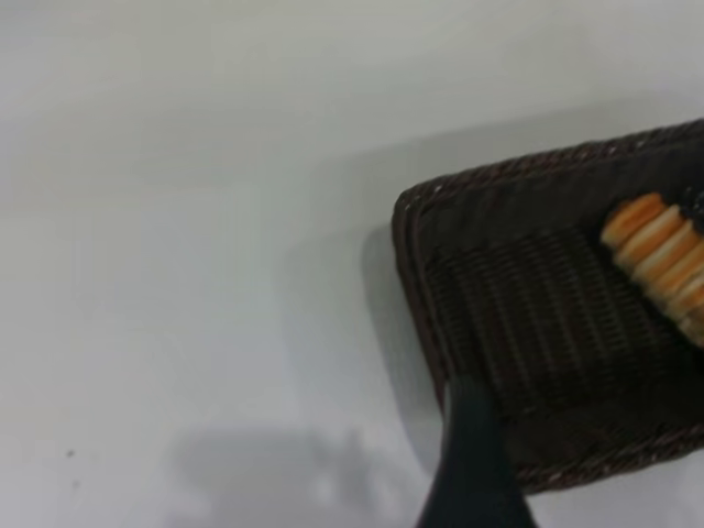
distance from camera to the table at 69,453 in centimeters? roughly 45.6 cm
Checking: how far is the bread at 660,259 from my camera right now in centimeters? roughly 47.7 cm
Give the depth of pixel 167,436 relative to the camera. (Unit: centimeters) roughly 46.5 cm
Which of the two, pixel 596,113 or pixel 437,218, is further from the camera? pixel 596,113
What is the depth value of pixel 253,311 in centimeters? roughly 49.5 cm
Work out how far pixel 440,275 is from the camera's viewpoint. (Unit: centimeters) roughly 50.3 cm
